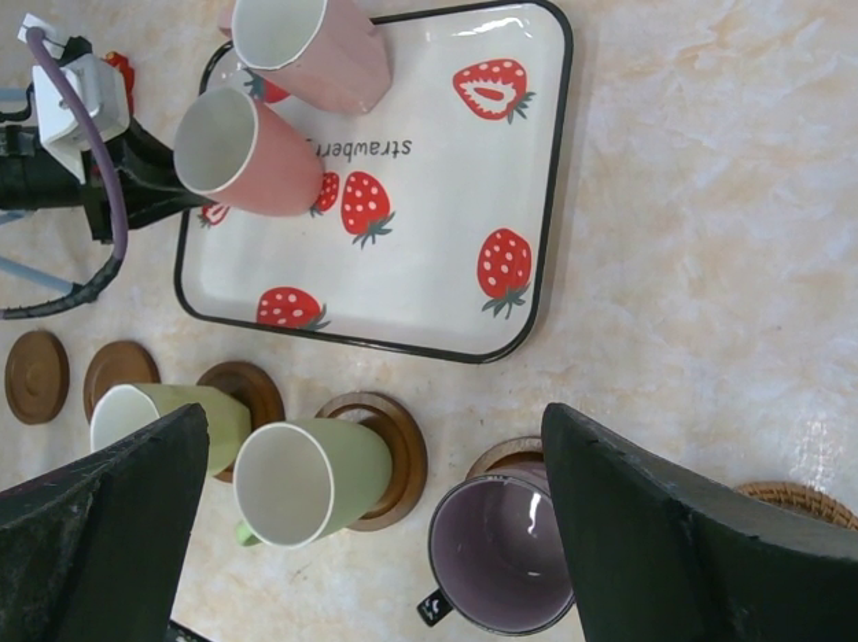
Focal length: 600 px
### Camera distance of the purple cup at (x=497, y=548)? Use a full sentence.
From where the picture was taken, the purple cup at (x=497, y=548) is about 41.0 cm away.

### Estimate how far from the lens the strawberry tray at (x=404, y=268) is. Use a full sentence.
Along the camera's viewing axis, the strawberry tray at (x=404, y=268) is 47.4 cm out.

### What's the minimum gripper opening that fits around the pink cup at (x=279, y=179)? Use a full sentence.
The breadth of the pink cup at (x=279, y=179) is about 7.6 cm.

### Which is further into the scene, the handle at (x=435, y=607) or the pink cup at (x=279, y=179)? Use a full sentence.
Of the handle at (x=435, y=607) and the pink cup at (x=279, y=179), the more remote from the camera is the pink cup.

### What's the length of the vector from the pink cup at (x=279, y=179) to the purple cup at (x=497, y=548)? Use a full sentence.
The segment joining the pink cup at (x=279, y=179) and the purple cup at (x=497, y=548) has a length of 31.4 cm.

